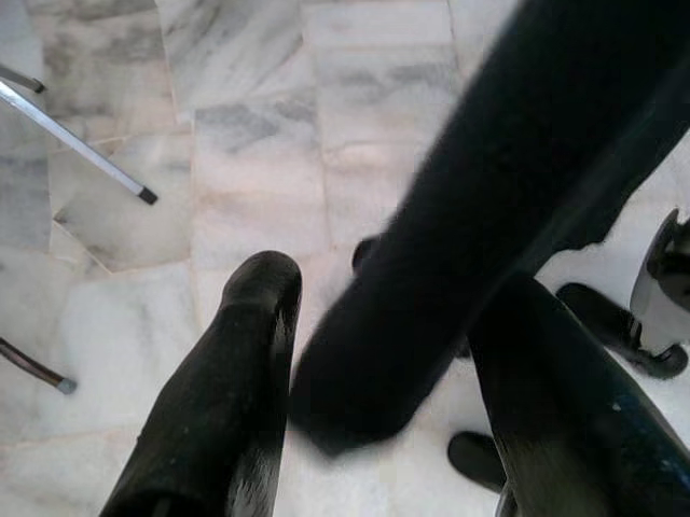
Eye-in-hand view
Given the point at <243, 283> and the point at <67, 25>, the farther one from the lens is the point at <67, 25>.
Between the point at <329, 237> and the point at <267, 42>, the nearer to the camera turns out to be the point at <329, 237>.
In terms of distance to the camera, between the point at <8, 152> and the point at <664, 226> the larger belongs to the point at <8, 152>.
